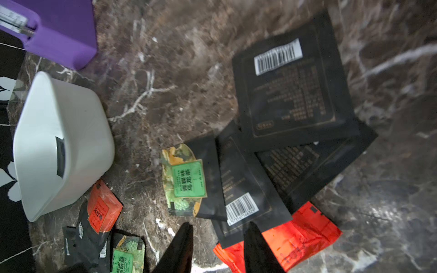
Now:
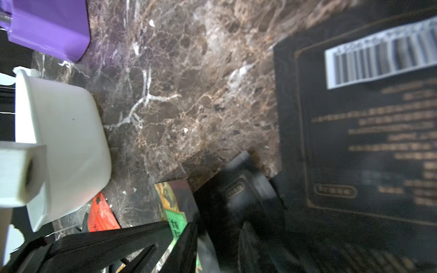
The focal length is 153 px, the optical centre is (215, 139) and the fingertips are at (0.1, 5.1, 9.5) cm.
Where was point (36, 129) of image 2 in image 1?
[60, 115]
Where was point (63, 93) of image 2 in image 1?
[76, 91]
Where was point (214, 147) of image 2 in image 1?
[201, 116]
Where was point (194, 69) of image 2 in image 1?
[186, 68]
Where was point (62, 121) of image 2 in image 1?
[78, 111]
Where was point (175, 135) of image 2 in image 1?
[173, 114]
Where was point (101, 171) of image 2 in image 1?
[108, 154]
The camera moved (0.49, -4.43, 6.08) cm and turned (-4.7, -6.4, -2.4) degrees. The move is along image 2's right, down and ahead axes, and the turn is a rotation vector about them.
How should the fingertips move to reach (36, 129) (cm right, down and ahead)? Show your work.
Same point in image 1: (60, 115)
Lens distortion: small
Without the rotation = (60, 115) rotated by (4.7, 6.4, 2.4) degrees = (90, 99)
Disparity in x = 90 - 36 = 54 px
Pixels from centre = 90 - 215 = -125 px
Depth = (focal length * move right - pixels from centre * move ahead) / disparity = (153 * 0.49 - (-125) * 6.08) / 54 = (74.97 - (-760)) / 54 = 834.97 / 54 = 15.5 cm
Right of the camera = (x - centre x) * depth / focal length = (36 - 215) * 15.5 / 153 = -18.1 cm
Down from the camera = (y - centre y) * depth / focal length = (129 - 139) * 15.5 / 153 = -1.0 cm
Offset = (right, down, depth) - fingertips = (-18.1, -1.0, 15.5) - (0.1, 5.1, 9.5) = (-18.2, -6.1, 6.0) cm
Between the fingers? no
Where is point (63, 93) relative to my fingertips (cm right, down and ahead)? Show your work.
Same point in image 1: (76, 91)
Lens distortion: small
Without the rotation = (76, 91) rotated by (4.7, 6.4, 2.4) degrees = (103, 77)
Disparity in x = 103 - 63 = 40 px
Pixels from centre = 103 - 215 = -112 px
Depth = (focal length * move right - pixels from centre * move ahead) / disparity = (153 * 0.49 - (-112) * 6.08) / 40 = (74.97 - (-680.96)) / 40 = 755.93 / 40 = 18.9 cm
Right of the camera ~ -18.9 cm
Down from the camera ~ -5.3 cm
Offset = (right, down, depth) - fingertips = (-18.9, -5.3, 18.9) - (0.1, 5.1, 9.5) = (-19.0, -10.4, 9.4) cm
Between the fingers? no
